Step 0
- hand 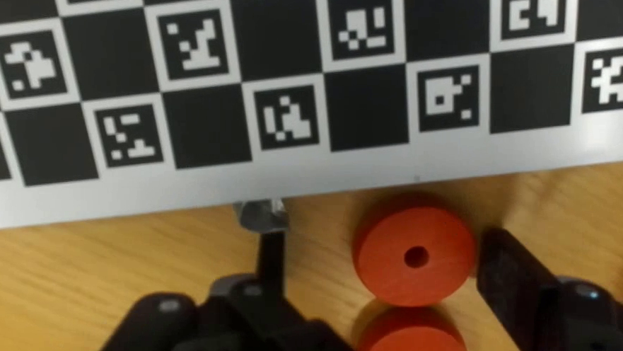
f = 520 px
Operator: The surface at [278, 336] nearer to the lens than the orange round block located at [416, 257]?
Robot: yes
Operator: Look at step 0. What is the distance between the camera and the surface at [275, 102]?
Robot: 0.128 m
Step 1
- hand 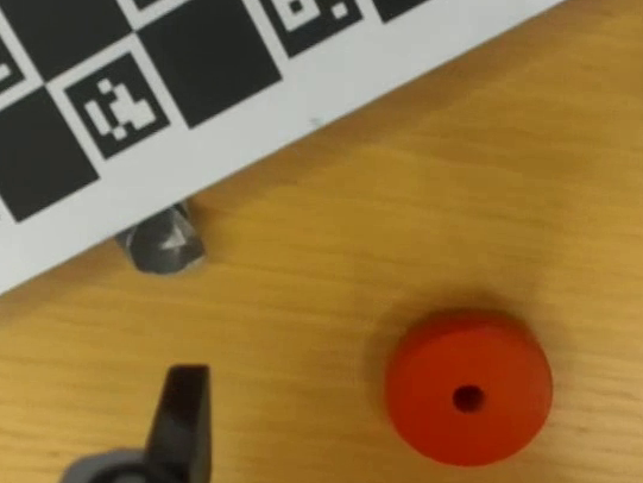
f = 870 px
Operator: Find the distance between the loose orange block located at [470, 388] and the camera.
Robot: 0.198 m
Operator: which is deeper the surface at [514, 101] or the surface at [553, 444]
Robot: the surface at [553, 444]
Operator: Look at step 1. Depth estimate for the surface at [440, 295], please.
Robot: 0.196 m
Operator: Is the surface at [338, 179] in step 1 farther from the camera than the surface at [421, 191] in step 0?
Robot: yes
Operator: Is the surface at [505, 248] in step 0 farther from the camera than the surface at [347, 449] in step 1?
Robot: no
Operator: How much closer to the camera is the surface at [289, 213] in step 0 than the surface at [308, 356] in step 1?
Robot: 0.042 m
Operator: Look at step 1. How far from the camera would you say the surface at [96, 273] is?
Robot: 0.195 m
